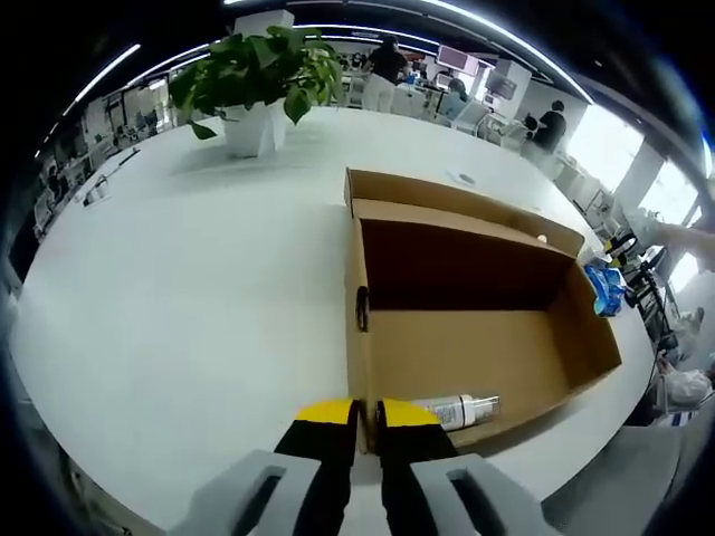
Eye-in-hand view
Could you estimate how far the surface at (430,203) is from the camera? Reply in plain English.
The camera is 31.9 cm from the surface at (430,203).
Could you estimate how far the white spray bottle near (456,411) is from the camera? Reply in plain English.
The camera is 15.6 cm from the white spray bottle near (456,411).
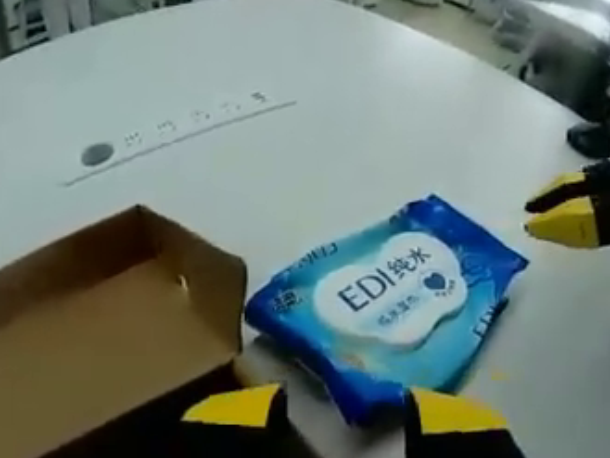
Could you estimate how far the surface at (429,416) is from the camera? Reply in plain English.
The camera is 9.2 cm from the surface at (429,416).
Could you estimate how far the white table near (292,71) is from the camera? Reply in plain English.
The camera is 54.1 cm from the white table near (292,71).
